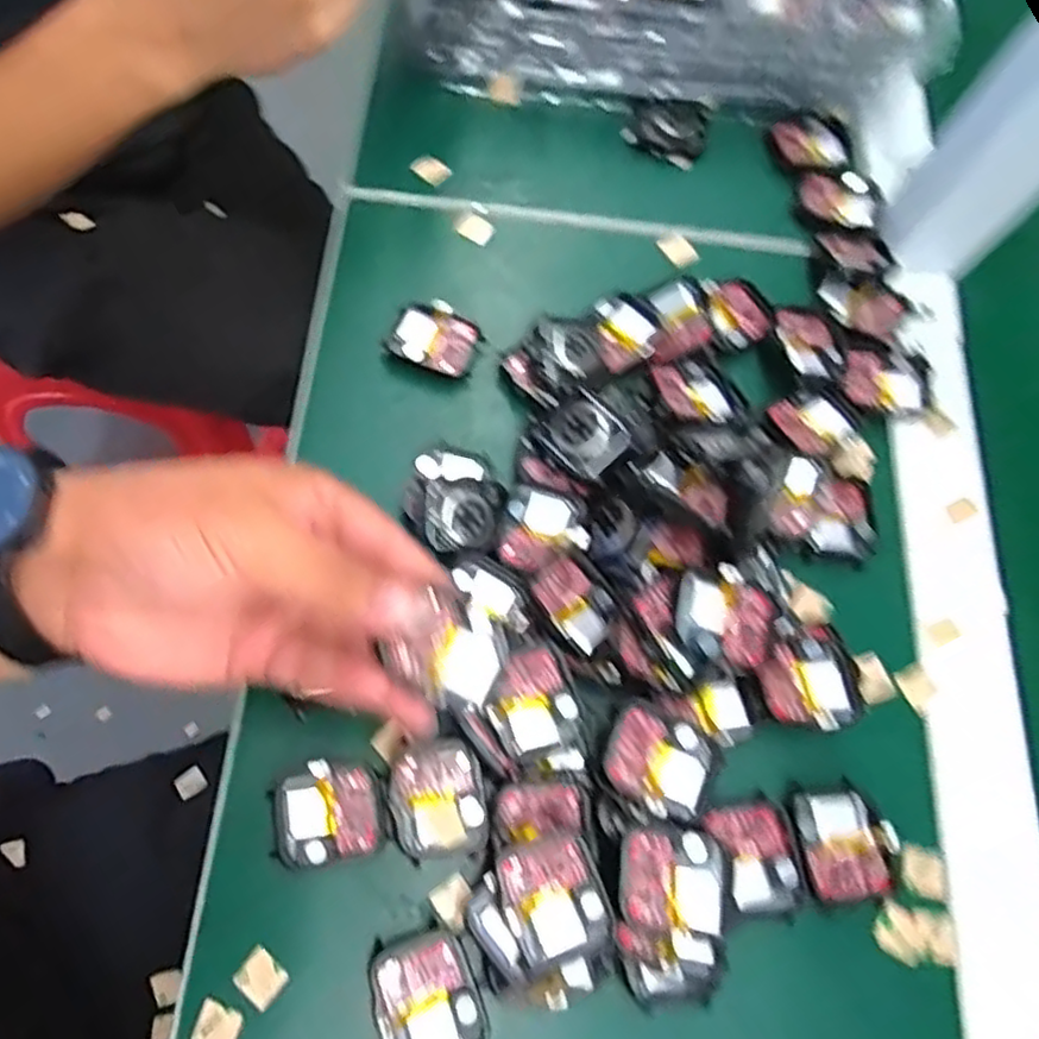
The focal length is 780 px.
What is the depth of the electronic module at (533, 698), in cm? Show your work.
Edge pixels: (511, 652), (554, 753)
Physical size ≈ 4.4 cm
Size in the image = sqrt((554 - 511)^2 + (753 - 652)^2) = 110 px
Distance from the camera = focal length * physical size / size in the image = 780 * 4.4 / 110 = 31.2 cm
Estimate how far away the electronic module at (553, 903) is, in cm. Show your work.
Edge pixels: (535, 838), (577, 958)
Physical size ≈ 4.7 cm
Size in the image = sqrt((577 - 535)^2 + (958 - 838)^2) = 127 px
Distance from the camera = focal length * physical size / size in the image = 780 * 4.7 / 127 = 28.9 cm
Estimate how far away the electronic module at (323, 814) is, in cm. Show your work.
Edge pixels: (273, 815), (384, 816)
Physical size ≈ 4.5 cm
Size in the image = sqrt((384 - 273)^2 + (816 - 815)^2) = 111 px
Distance from the camera = focal length * physical size / size in the image = 780 * 4.5 / 111 = 31.6 cm
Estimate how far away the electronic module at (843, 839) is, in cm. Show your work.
Edge pixels: (844, 786), (843, 907)
Physical size ≈ 4.9 cm
Size in the image = sqrt((844 - 843)^2 + (907 - 786)^2) = 121 px
Distance from the camera = focal length * physical size / size in the image = 780 * 4.9 / 121 = 31.6 cm
